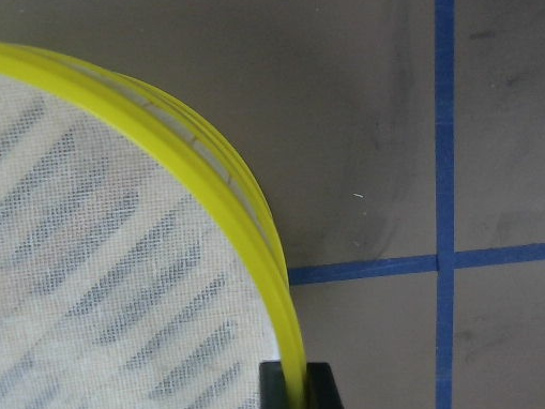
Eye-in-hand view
In this picture, how far from the camera is point <509, 380>, in cm? Reply in plain English.
Point <509, 380> has a depth from the camera of 29.8cm.

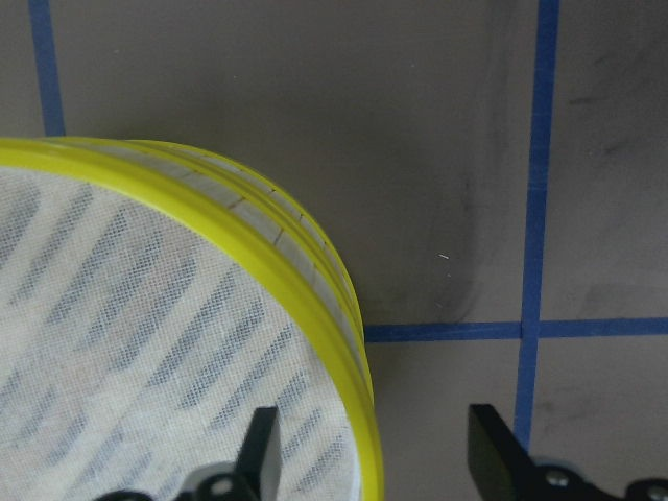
In this picture, how far from the camera is point <193, 233>, in cm? Reply in plain English.
Point <193, 233> has a depth from the camera of 15.7cm.

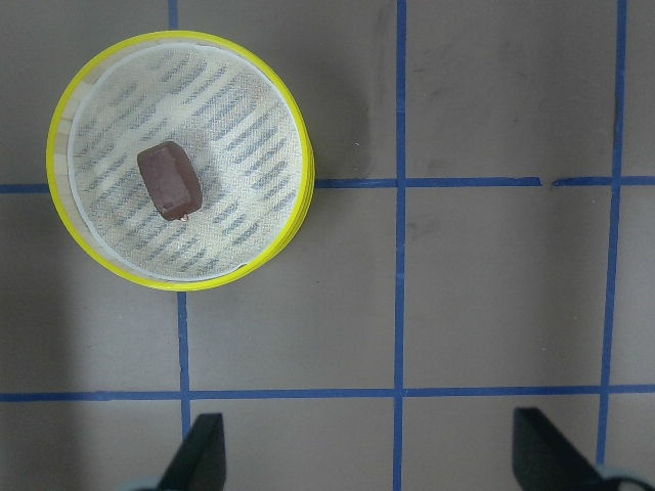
In this picture, how far from the camera is point <256, 224>, in cm? Reply in plain English.
Point <256, 224> has a depth from the camera of 43.2cm.

